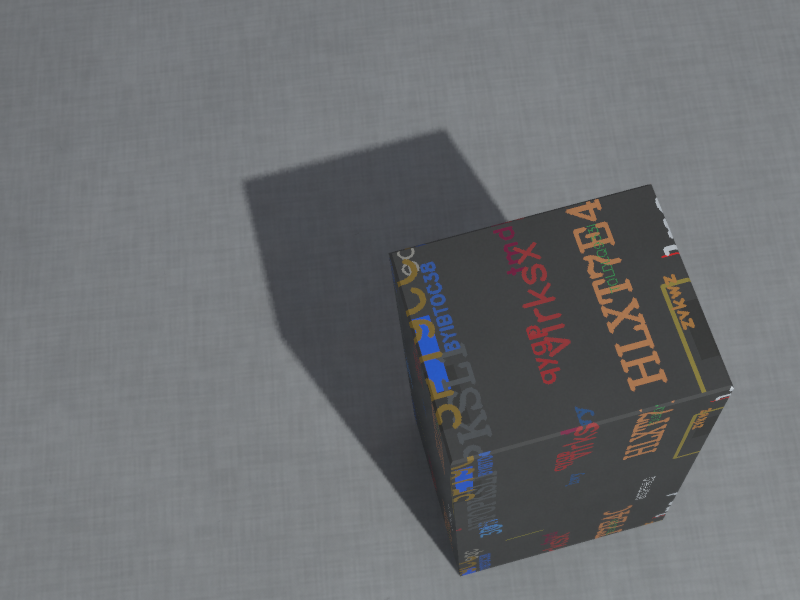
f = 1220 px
Measure the box @ [556, 375] to the spot at pixel [454, 497], straight line. Tell me briefly.

approx 1.9 inches

Give an estimate of the distance between the spot at pixel [445, 499] and the spot at pixel [206, 232]. Tell me briefly.

About 6.9 inches apart.

Range to the spot at pixel [791, 117]? Tell me briefly.

It's 20.4 inches away.

Please estimate how far the spot at pixel [486, 410] lies from the spot at pixel [627, 272]. Tell me briefly.

My estimate is 2.2 inches.

distance camera the box @ [556, 375]
Tell me briefly.

About 12.9 inches.

How far back from the lens is the spot at pixel [486, 410]? Tell me briefly.

I'd say 12.7 inches.

What's the z-distance of the spot at pixel [627, 272] from the camera? Tell me briefly.

I'd say 13.3 inches.

Is the spot at pixel [657, 247] more in the foreground than the spot at pixel [206, 232]?

yes

